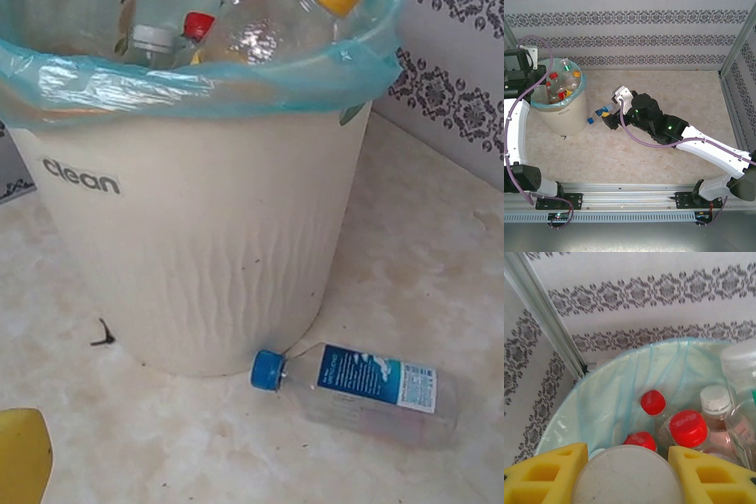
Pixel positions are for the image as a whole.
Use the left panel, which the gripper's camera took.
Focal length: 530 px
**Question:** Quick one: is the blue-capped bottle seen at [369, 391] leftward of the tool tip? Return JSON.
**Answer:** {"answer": false}

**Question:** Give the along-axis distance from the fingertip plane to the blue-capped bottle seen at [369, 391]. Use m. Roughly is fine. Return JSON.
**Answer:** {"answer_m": 0.24}

